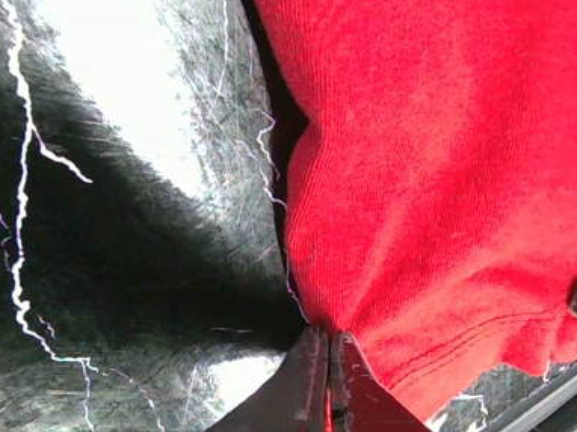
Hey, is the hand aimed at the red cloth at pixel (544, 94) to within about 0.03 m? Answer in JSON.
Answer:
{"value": false}
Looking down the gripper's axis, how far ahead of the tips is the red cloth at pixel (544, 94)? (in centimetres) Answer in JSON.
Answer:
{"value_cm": 4.5}
